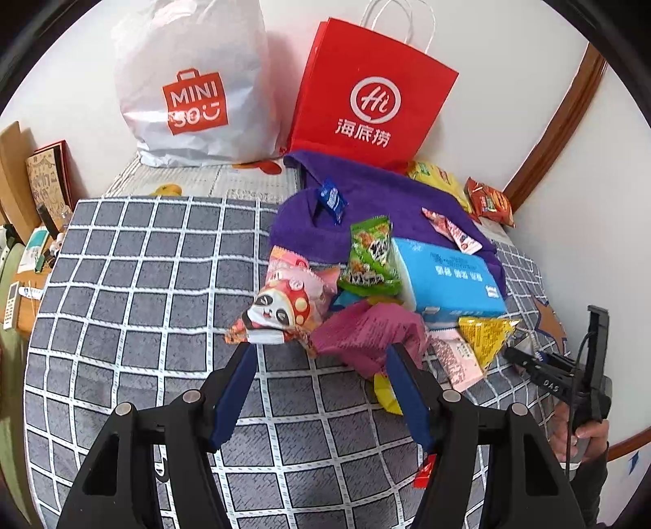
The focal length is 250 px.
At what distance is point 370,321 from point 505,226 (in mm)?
795

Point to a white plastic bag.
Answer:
[191, 81]

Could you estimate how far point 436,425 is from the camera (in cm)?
6.3

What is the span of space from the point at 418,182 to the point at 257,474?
0.501m

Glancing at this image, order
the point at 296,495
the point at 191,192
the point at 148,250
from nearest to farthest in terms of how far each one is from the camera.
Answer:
the point at 296,495 → the point at 148,250 → the point at 191,192

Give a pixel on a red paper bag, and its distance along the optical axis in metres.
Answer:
[366, 93], 0.306 metres

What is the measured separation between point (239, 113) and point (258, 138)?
62 millimetres

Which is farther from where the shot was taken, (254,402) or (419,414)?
(254,402)

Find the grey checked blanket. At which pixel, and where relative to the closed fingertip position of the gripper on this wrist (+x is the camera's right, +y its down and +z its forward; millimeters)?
(142, 285), offset (-171, -32, 65)

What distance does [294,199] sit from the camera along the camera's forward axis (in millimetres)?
267

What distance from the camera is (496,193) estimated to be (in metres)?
0.569

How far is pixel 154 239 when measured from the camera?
8.92 inches

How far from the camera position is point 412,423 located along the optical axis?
74mm

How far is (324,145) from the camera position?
38.2 cm

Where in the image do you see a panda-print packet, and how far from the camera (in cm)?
(281, 304), 19.0 cm

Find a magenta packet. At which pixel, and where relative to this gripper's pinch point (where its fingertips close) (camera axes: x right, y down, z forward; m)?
(366,333), offset (0.033, 0.002, 0.045)

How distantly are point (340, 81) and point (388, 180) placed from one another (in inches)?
7.83

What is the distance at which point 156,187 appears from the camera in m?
0.279

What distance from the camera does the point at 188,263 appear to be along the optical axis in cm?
22.7

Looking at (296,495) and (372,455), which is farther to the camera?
(372,455)

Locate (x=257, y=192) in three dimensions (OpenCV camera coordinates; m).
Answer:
(-0.089, -0.127, 0.328)

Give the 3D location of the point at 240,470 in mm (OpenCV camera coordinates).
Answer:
(-57, 133, 134)
